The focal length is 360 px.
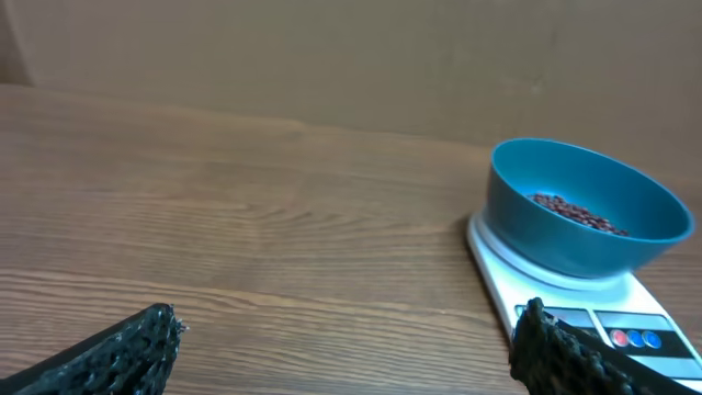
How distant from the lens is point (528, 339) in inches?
3.62

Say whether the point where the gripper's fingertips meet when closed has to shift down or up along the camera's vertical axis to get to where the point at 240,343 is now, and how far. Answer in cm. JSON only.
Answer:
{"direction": "down", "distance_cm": 7.2}

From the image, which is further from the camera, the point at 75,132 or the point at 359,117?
the point at 359,117

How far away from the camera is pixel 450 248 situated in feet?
1.248

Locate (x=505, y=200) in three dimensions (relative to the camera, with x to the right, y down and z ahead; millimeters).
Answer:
(133, 2, 310)

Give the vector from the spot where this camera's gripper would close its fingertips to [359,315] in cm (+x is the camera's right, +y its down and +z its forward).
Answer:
(0.6, 6.3, 19.8)

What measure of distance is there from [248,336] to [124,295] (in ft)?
0.348

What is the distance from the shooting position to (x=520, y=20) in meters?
0.513

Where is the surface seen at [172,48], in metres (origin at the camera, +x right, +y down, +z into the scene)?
(-0.276, -0.230, 0.543)

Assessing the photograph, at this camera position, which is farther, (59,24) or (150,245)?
(59,24)

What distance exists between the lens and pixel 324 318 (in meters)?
0.287

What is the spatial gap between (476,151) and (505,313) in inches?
14.05

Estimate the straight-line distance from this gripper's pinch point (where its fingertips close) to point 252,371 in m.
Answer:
0.184

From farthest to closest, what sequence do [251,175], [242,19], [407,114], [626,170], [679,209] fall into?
[407,114] → [242,19] → [251,175] → [626,170] → [679,209]

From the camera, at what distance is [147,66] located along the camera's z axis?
55.9 centimetres

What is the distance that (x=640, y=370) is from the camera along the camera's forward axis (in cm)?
6.3

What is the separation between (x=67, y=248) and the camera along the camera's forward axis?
1.016ft

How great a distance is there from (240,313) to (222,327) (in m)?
0.018

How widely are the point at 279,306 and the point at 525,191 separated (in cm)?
29.8

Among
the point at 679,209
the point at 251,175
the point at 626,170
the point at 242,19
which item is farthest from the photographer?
the point at 242,19

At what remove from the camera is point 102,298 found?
273mm

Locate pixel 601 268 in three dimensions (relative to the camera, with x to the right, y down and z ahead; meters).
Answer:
(0.201, 0.056, 0.285)

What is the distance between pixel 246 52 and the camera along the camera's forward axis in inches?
21.45

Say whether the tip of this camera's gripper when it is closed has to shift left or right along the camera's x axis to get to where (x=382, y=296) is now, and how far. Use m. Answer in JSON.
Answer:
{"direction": "right", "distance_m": 0.027}

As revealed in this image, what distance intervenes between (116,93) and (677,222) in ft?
2.462

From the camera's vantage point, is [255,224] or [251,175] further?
[251,175]

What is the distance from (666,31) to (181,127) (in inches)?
28.68
